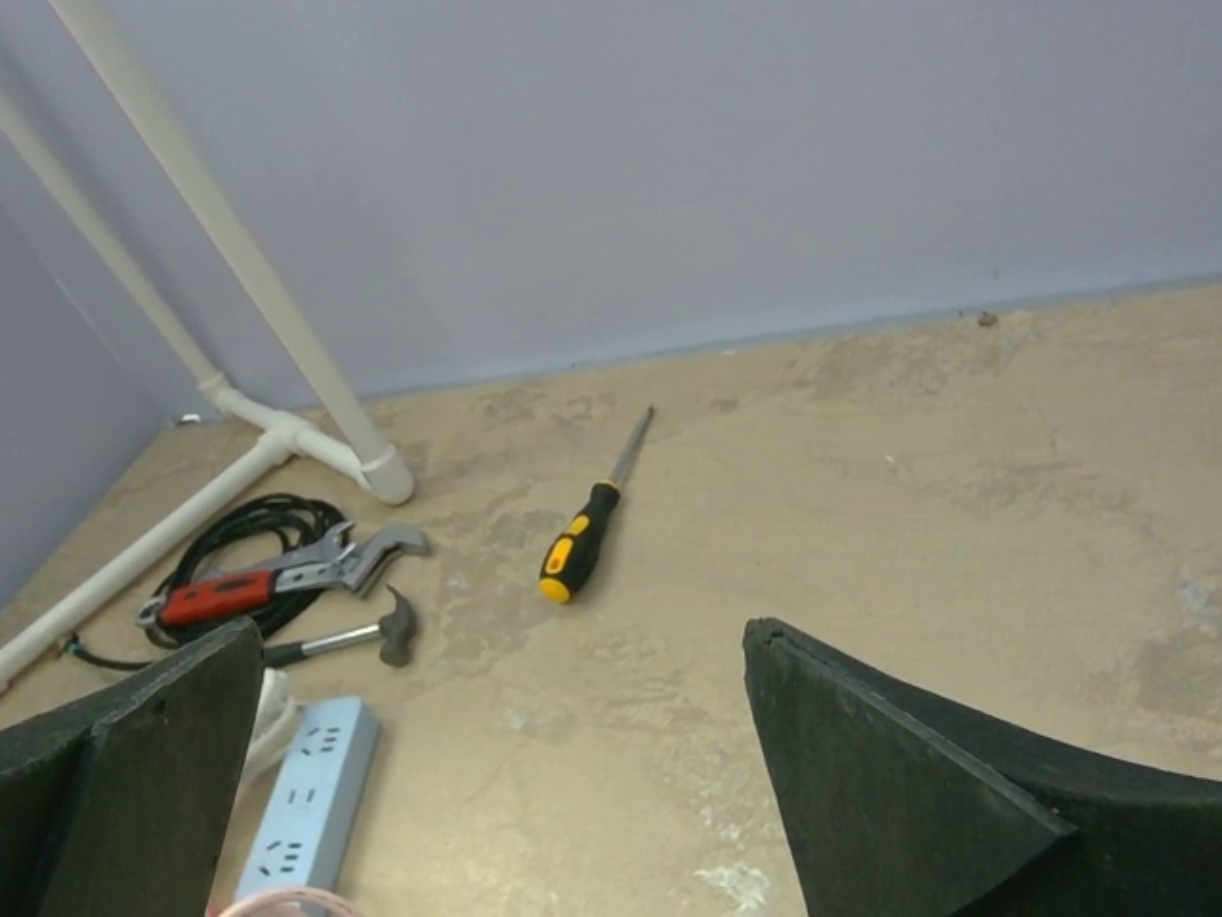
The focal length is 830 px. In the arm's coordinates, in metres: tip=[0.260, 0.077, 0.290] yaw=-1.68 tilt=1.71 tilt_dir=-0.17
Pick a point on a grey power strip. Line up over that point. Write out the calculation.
Grey power strip: at (298, 849)
Spot straight below the gripper: below the picture
Offset right in the picture: about -0.227 m
Offset up in the picture: about 0.124 m
Picture right, in the arm's axes = (cos(yaw), sin(yaw)) = (cos(-1.68), sin(-1.68)) = (-0.109, -0.994)
Picture up, in the arm's axes = (-sin(yaw), cos(yaw)) = (0.994, -0.109)
Move = offset right * picture right + offset up * picture up = -0.227 * (-0.109, -0.994) + 0.124 * (0.994, -0.109) = (0.148, 0.212) m
Goal = tip + move = (0.260, 0.077) + (0.148, 0.212) = (0.408, 0.289) m
Distance to move = sqrt(0.148^2 + 0.212^2) = 0.259 m
Lined up before moving (within 0.02 m)? 0.259 >= 0.02, so no
